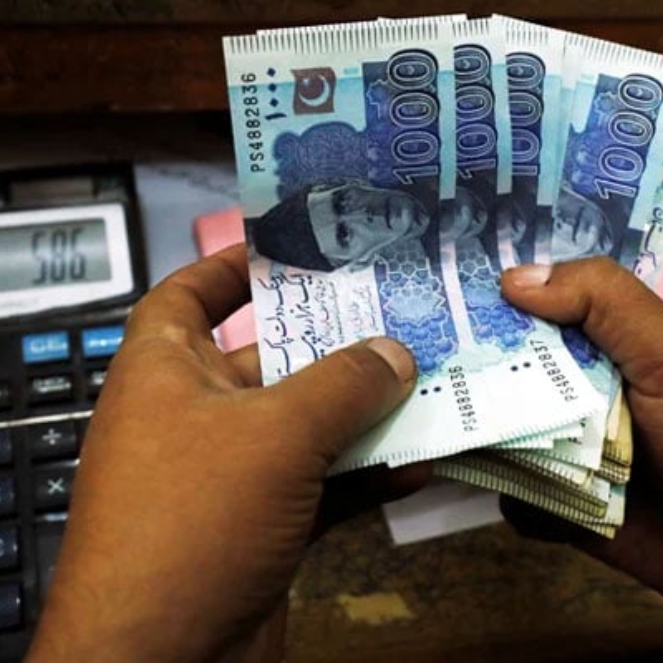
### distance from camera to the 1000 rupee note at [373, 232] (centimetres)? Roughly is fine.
56 cm

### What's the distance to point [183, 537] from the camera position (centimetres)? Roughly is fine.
48 cm

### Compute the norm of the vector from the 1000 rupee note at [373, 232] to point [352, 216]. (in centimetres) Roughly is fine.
1 cm

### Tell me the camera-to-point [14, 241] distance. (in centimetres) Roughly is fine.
63 cm

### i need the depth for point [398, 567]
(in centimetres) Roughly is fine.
61 cm

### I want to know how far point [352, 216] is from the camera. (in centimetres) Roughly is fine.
55 cm

